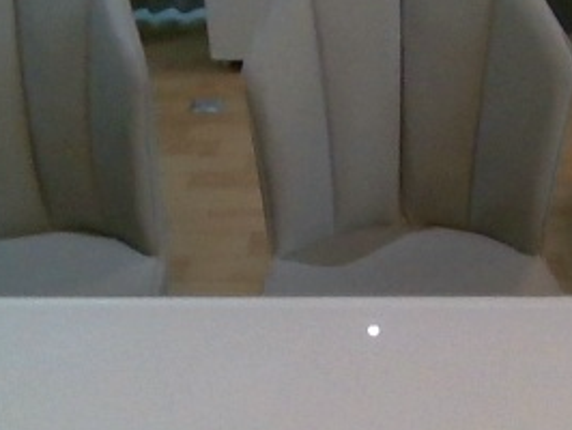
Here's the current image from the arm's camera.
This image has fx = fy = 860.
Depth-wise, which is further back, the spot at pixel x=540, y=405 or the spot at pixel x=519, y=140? The spot at pixel x=519, y=140.
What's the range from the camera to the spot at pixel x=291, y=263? 1228 mm.
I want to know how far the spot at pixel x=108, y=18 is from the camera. 1158 mm.
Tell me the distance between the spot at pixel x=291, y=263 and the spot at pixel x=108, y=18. 406 mm.
